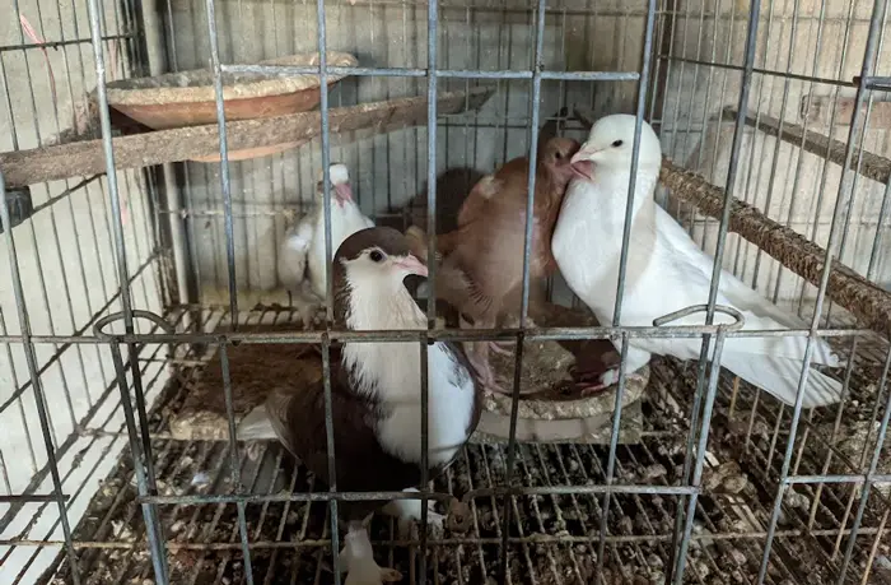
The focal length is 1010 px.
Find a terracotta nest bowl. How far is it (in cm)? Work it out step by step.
Pixel: (237, 97)
Edges: (115, 107), (357, 64)
Size in the image = √((357 − 115)² + (107 − 64)²) = 246 px
Real size ≈ 25.0 cm
Distance = focal length × real size / size in the image = 1010 × 25.0 / 246 = 102.6 cm
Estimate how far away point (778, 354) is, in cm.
102.5
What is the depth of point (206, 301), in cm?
144.0
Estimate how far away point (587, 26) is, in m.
1.332
